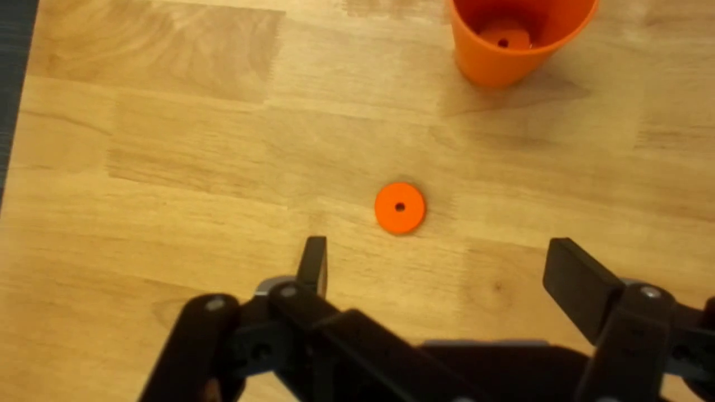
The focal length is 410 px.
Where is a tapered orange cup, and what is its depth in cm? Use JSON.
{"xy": [510, 31], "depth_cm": 29.3}
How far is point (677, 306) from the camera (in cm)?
11.4
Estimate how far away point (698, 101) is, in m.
0.27
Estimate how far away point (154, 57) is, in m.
0.34
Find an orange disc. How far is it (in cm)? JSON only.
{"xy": [400, 200], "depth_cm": 29.0}
